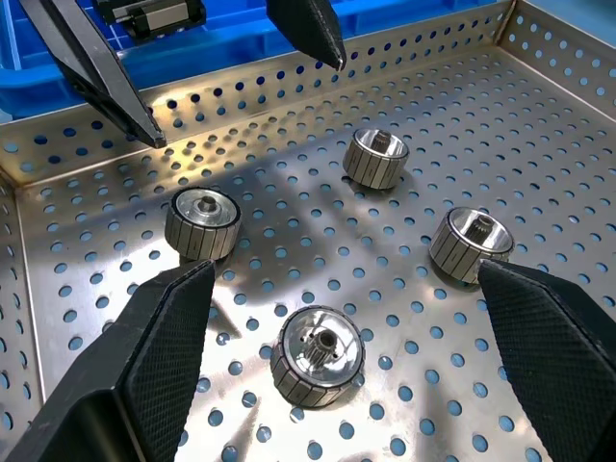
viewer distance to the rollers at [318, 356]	14.6 cm
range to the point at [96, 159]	23.4 cm
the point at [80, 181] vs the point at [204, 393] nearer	the point at [204, 393]
